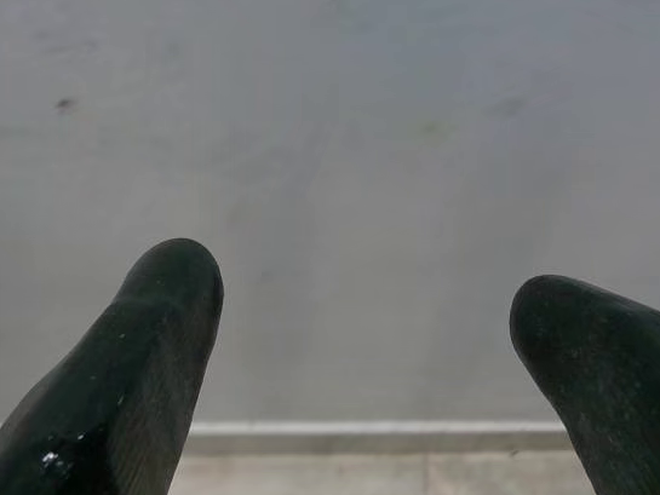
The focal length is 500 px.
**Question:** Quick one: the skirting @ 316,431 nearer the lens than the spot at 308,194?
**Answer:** No.

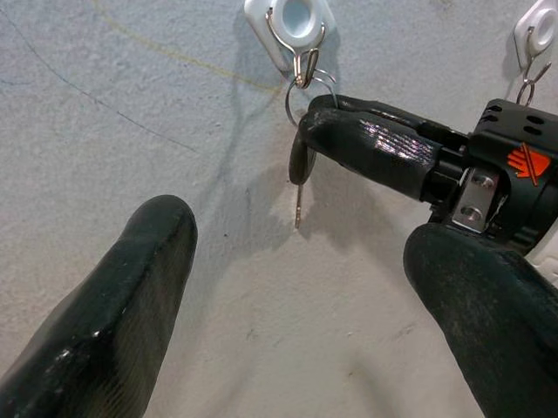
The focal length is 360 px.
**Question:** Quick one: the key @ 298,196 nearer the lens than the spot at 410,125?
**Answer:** No.

